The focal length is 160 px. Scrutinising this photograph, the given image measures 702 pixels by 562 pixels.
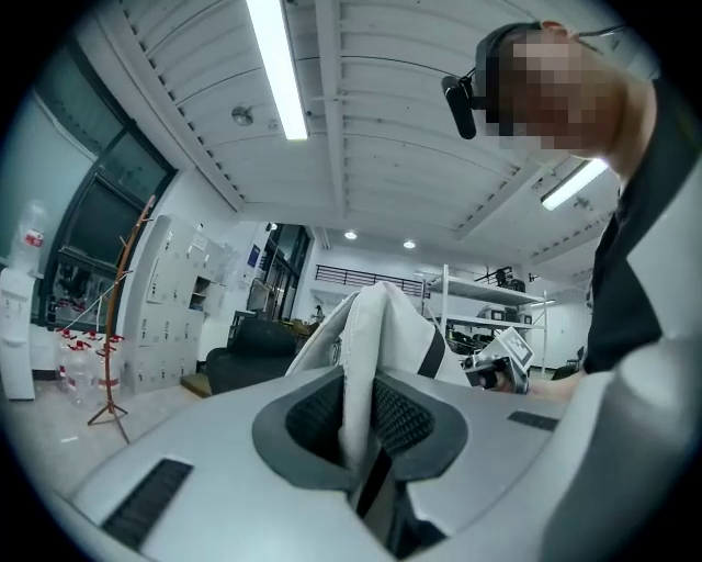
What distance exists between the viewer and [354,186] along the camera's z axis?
2.071 m

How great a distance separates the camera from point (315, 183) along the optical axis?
2116mm

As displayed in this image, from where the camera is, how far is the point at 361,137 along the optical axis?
53.97 inches

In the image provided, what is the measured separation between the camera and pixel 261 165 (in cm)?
181.4

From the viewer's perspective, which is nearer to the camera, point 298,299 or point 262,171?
point 262,171

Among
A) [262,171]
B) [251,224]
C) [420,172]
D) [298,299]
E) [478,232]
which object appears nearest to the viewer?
[420,172]

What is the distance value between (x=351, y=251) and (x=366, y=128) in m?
5.889

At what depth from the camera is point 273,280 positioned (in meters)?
5.106

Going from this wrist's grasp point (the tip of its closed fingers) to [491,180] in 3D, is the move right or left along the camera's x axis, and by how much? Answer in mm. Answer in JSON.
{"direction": "right", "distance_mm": 1596}

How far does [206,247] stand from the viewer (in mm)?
1689

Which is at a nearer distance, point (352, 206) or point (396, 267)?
point (352, 206)

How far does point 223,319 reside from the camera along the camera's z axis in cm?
210.6

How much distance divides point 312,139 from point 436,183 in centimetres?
152.6

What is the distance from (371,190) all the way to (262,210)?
6.380ft

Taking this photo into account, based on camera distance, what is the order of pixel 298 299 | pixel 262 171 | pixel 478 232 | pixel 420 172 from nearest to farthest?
pixel 420 172 < pixel 262 171 < pixel 478 232 < pixel 298 299

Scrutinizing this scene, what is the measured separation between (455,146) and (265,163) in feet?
7.399

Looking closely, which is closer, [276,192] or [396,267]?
[276,192]

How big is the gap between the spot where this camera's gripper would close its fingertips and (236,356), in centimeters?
86.6

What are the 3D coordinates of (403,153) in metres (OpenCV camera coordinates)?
(0.520, -1.367, 1.457)

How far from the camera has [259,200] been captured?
257.3 centimetres

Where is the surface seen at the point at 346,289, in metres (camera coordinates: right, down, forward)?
(-0.335, 0.306, 7.025)

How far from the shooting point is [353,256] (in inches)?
280.44

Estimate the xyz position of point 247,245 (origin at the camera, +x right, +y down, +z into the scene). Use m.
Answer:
(-2.239, -0.774, 3.096)

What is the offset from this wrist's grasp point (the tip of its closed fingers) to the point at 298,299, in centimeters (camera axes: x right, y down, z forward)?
(-225.7, 64.5, 645.6)

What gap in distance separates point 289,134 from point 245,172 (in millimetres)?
1430

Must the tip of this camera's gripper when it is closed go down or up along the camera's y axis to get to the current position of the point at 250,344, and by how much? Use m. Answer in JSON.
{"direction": "down", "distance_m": 0.254}

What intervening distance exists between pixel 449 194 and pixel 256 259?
12.855 feet
